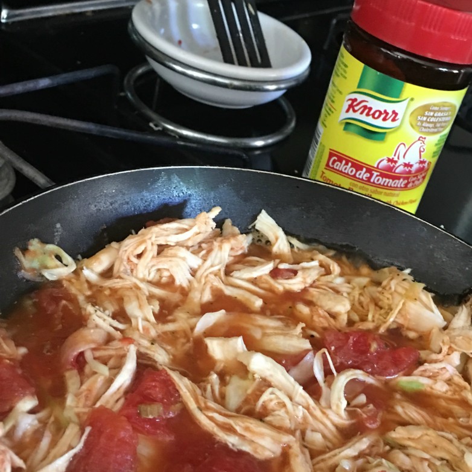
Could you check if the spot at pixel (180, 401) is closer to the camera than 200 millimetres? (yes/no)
no
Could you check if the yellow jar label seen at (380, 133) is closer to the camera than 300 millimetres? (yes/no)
no
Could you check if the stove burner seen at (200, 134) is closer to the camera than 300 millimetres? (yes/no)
no
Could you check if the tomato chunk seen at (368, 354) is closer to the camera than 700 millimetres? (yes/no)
yes
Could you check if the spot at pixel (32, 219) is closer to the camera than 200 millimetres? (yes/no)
no
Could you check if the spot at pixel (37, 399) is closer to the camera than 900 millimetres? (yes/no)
yes
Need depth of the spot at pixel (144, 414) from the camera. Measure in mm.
The image puts the spot at pixel (144, 414) at a depth of 419 millimetres.
